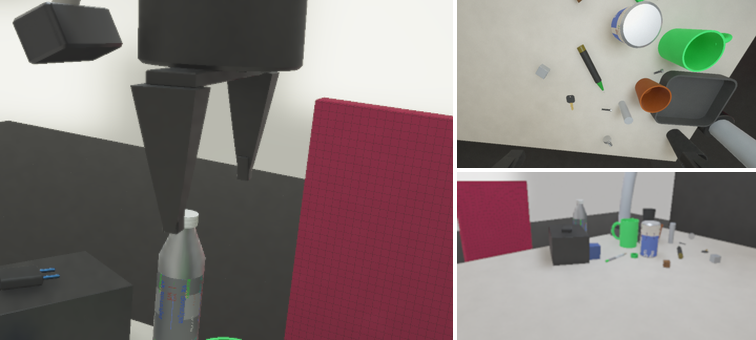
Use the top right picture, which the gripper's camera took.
Q1. How far left or right should I steer the arm to line up with the marker at pixel (590, 65)?
A1. Left: 0.6 centimetres

Q2. Is the can at pixel (638, 24) still farther away than 31 centimetres along the line the tool tip is pointing?
A2. No

Q3. left or right for the can at pixel (638, 24)
A3. Right

Q4. Which way should you move, and how far in each direction, so you point directly at the mug at pixel (696, 50)?
A4. Right: 22.8 centimetres / up: 3.8 centimetres

Q5. What is the current distance between the fingertips and the key at pixel (571, 100)?
A5. About 33.7 centimetres

